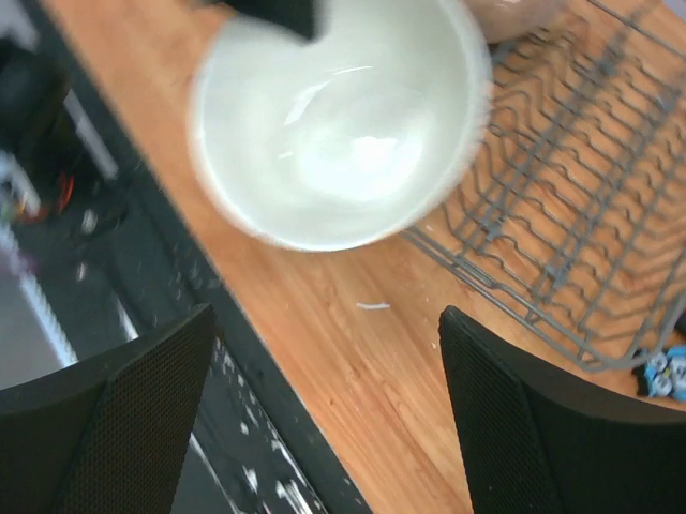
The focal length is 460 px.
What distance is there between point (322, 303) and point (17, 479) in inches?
15.91

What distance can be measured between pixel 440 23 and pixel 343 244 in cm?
12.2

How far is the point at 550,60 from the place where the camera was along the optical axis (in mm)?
585

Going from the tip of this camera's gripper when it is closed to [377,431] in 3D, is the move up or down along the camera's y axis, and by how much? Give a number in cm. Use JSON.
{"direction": "down", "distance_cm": 14.4}

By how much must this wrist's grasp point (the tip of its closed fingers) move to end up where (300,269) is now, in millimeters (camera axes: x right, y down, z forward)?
(-38, -6, 324)

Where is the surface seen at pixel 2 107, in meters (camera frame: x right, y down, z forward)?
(-0.264, -0.116, 0.354)

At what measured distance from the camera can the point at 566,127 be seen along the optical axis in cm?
55.0

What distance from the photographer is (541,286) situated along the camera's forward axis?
48.8 centimetres

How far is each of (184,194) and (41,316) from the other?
0.179 m

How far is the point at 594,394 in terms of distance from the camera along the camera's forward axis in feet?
0.260

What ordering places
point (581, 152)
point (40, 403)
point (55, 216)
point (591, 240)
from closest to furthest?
1. point (40, 403)
2. point (55, 216)
3. point (591, 240)
4. point (581, 152)

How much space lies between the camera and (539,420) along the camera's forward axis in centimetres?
7.3

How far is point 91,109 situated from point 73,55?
0.080 meters

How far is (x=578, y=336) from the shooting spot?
0.475 metres

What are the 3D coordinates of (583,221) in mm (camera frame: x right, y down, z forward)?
(270, -40, 515)

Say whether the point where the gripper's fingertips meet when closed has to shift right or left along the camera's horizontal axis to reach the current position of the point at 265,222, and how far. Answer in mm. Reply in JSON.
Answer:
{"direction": "left", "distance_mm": 36}

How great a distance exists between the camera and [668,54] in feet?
1.980

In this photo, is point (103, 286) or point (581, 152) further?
point (581, 152)

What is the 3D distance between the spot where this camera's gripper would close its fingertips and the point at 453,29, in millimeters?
160

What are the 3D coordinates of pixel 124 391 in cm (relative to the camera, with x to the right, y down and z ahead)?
(-4.2, 2.6, 8.9)

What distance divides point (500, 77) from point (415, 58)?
0.363 meters

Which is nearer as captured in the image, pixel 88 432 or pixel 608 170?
pixel 88 432

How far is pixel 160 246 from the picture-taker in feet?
1.535

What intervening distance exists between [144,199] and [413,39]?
0.345m

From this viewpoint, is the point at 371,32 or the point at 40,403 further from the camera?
the point at 371,32

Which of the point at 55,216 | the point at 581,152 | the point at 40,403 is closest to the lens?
the point at 40,403

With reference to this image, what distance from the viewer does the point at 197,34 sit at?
0.553 m
